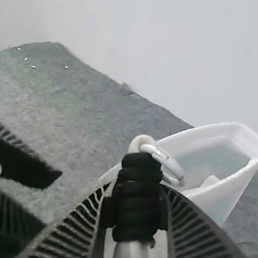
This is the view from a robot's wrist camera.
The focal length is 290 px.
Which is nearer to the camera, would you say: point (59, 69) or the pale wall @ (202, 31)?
pale wall @ (202, 31)
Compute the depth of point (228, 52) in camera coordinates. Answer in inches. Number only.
19
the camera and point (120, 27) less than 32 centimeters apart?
No
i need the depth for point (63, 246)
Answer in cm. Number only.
9
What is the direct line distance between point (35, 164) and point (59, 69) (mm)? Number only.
559
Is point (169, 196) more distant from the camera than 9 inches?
No
